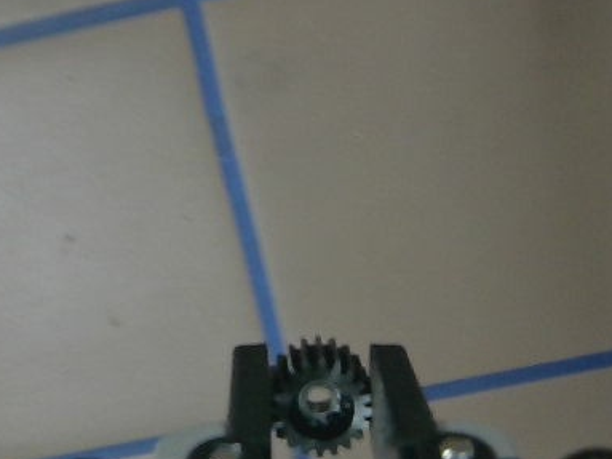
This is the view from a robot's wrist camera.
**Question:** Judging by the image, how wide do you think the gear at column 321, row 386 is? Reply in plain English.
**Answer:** The physical width of the gear at column 321, row 386 comes out to 0.7 inches.

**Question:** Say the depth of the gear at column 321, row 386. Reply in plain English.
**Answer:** The gear at column 321, row 386 appears at a camera distance of 5.7 inches.

